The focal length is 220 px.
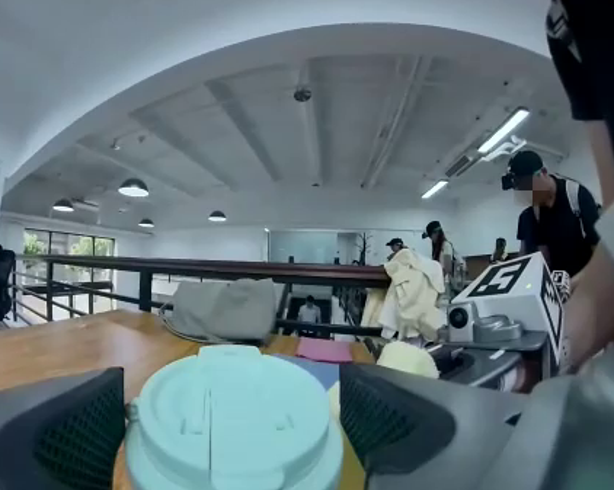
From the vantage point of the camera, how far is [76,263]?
3.127ft

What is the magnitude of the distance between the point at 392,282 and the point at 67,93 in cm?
317.8

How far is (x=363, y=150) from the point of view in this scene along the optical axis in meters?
4.78

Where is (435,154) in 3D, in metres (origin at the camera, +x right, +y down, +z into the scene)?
(2.865, -1.933, 4.599)

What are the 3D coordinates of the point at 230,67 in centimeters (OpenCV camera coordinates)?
(-38.6, -108.2, 107.3)

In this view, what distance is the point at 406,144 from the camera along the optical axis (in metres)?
4.29

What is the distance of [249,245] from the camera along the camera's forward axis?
228.16 inches

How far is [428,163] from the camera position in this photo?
16.475 feet

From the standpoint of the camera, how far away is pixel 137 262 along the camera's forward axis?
0.90 metres

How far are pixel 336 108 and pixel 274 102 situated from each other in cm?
102.6

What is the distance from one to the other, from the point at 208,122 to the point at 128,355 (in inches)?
166.80

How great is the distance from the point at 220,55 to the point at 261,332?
1.43 meters

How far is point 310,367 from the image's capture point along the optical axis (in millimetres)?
467

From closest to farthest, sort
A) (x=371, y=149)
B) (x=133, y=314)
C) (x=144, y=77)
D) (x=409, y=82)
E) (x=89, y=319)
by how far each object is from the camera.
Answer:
(x=89, y=319) → (x=133, y=314) → (x=144, y=77) → (x=409, y=82) → (x=371, y=149)

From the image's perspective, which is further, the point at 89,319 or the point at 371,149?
the point at 371,149

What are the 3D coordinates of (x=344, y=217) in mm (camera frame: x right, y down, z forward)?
(987, -727, 5956)

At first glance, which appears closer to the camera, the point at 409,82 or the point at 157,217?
the point at 409,82

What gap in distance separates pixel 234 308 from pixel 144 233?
23.344 ft

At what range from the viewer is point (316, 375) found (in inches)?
16.95

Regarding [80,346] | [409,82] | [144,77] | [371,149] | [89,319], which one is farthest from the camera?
[371,149]

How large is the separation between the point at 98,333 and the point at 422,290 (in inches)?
40.03

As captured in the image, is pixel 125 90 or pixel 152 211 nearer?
pixel 125 90

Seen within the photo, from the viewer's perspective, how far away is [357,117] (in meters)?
3.67
